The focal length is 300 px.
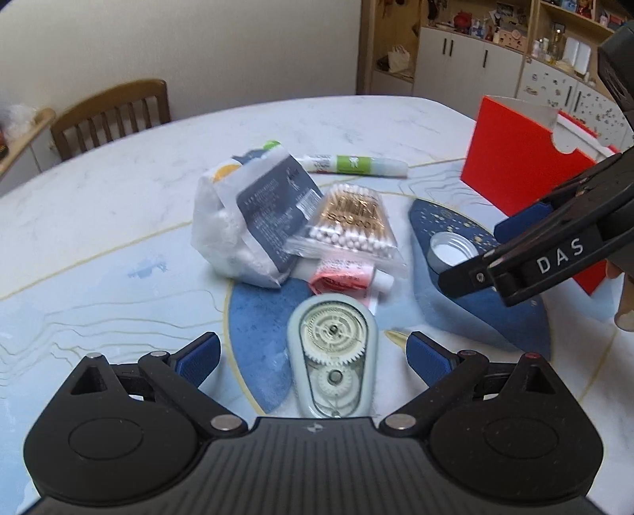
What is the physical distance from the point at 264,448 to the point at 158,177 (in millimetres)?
337

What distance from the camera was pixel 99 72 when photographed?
0.67 m

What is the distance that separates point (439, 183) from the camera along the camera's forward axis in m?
0.31

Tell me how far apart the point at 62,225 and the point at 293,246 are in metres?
0.29

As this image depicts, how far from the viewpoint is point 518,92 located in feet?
4.56

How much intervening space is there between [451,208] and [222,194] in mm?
222

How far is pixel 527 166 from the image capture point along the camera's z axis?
226 millimetres

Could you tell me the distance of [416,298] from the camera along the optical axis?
19.7 cm

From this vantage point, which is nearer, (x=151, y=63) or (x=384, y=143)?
(x=384, y=143)

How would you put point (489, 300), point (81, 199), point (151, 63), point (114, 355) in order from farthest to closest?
1. point (151, 63)
2. point (81, 199)
3. point (489, 300)
4. point (114, 355)

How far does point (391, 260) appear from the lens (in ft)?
0.62

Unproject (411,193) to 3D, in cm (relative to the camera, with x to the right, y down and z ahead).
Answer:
(10.0, -7.3, 28.7)

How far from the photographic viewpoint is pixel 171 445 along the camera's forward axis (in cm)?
4.8

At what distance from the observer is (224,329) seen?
17.7 centimetres

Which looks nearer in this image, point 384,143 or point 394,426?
point 394,426

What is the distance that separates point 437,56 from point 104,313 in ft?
8.76

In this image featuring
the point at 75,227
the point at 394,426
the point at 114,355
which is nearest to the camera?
the point at 394,426

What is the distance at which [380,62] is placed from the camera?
249.7 cm

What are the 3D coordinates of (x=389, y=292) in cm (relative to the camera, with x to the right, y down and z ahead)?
(5.2, 2.0, 20.0)

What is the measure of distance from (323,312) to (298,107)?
418 mm

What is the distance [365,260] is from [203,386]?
0.12 meters

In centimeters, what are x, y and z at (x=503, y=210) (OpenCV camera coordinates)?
(20.7, -5.9, 27.4)

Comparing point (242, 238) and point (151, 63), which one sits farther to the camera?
point (151, 63)
